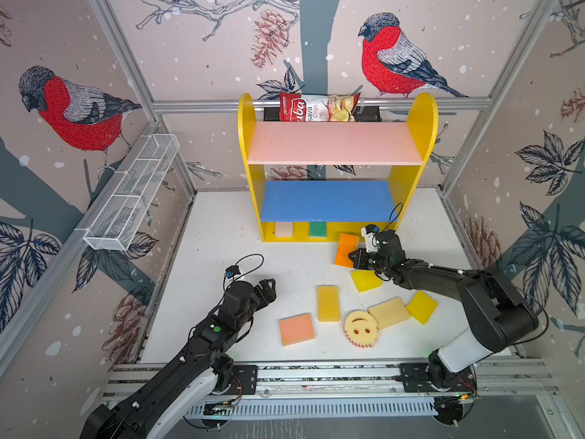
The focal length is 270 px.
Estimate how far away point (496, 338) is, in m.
0.449
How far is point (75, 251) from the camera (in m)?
0.608
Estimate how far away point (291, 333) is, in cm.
82.4
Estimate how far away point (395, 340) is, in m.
0.823
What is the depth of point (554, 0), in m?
0.714
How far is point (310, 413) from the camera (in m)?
0.705
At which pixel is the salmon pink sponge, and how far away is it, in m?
(298, 327), 0.835 m
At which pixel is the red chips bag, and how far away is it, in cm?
(293, 106), 87.8 cm
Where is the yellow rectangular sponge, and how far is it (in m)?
(328, 297), 0.905 m
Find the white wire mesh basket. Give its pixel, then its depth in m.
(114, 226), 0.707 m
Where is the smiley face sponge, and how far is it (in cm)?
(361, 328), 81.4 cm
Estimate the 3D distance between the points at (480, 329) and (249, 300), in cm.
48.6
